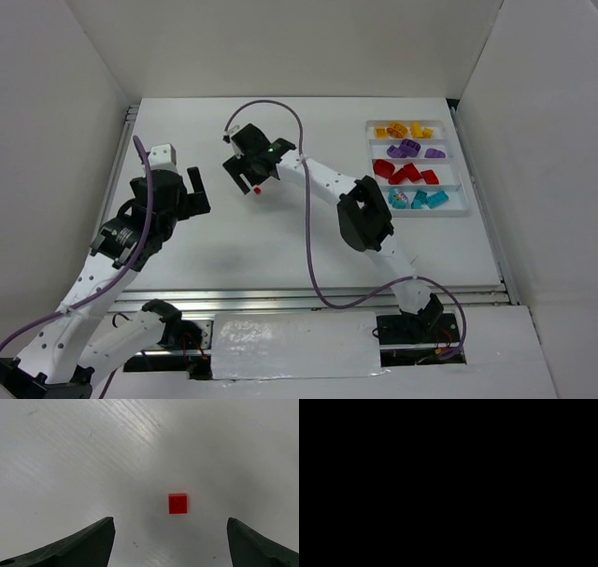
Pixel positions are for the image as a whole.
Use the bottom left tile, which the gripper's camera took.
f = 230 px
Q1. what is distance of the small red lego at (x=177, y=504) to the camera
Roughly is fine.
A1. ~0.20 m

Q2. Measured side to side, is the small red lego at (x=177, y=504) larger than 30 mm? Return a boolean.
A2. false

